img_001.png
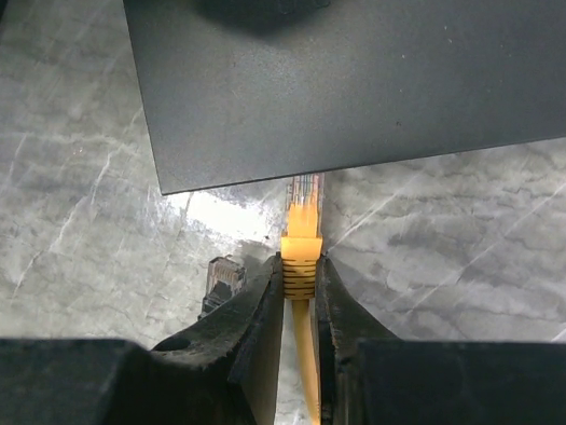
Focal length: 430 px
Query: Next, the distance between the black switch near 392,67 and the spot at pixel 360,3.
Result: 0.7 in
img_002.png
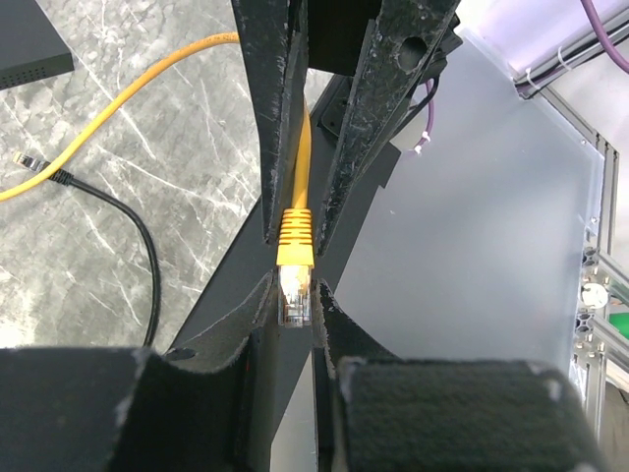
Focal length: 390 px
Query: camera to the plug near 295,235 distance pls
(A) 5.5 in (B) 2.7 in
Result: A
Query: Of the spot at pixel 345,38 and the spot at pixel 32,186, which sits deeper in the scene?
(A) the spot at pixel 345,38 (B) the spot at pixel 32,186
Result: B
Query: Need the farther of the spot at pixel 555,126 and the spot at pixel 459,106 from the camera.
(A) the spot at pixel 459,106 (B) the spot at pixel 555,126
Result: B
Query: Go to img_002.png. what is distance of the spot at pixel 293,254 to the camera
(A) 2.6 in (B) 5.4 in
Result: B
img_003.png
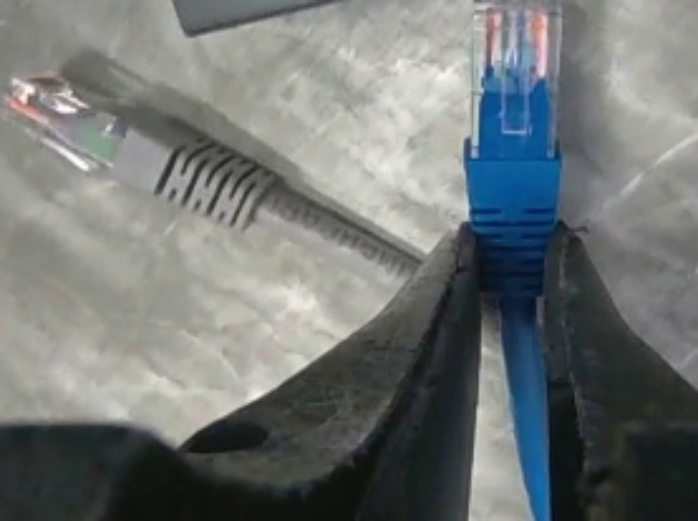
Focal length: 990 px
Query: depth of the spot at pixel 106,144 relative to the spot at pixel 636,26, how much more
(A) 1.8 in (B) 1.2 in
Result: A
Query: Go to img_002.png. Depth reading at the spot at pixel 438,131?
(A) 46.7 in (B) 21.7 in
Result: B
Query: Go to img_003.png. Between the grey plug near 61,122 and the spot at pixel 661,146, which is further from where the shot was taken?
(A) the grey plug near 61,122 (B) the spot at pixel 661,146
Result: A
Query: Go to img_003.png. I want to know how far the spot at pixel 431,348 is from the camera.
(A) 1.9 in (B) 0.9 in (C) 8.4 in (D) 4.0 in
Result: D
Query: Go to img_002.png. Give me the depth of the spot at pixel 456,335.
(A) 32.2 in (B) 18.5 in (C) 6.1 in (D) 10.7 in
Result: B
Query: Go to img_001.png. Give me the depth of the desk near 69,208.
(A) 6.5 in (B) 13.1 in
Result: A
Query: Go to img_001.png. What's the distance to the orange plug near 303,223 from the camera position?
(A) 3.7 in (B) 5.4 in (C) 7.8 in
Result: B
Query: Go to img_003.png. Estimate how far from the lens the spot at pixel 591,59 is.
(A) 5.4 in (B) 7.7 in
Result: A
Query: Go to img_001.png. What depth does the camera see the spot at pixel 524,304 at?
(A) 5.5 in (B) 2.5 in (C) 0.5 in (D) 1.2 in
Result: A
